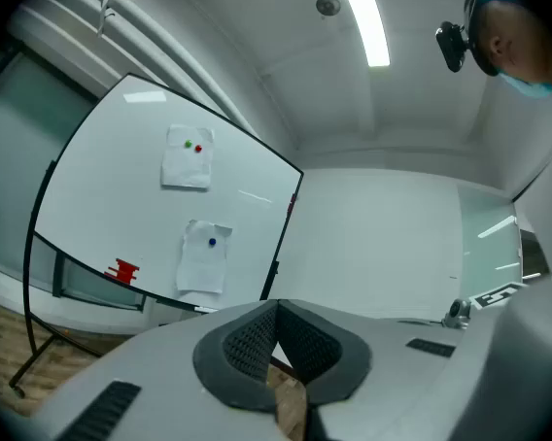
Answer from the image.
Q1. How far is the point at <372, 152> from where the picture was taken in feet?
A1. The picture puts the point at <372, 152> at a depth of 5.5 feet.

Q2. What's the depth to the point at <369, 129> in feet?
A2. From the lens, the point at <369, 129> is about 5.7 feet away.

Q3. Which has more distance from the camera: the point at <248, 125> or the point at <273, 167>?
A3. As for the point at <273, 167> and the point at <248, 125>, the farther away is the point at <248, 125>.

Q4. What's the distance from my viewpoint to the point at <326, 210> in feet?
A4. The z-distance from the camera to the point at <326, 210> is 5.4 feet.

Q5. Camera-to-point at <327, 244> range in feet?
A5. From the look of it, the point at <327, 244> is 4.8 feet from the camera.

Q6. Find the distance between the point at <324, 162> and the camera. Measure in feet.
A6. From the look of it, the point at <324, 162> is 6.6 feet from the camera.

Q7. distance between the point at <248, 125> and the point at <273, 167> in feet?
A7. Straight-line distance, the point at <248, 125> to the point at <273, 167>: 1.9 feet.

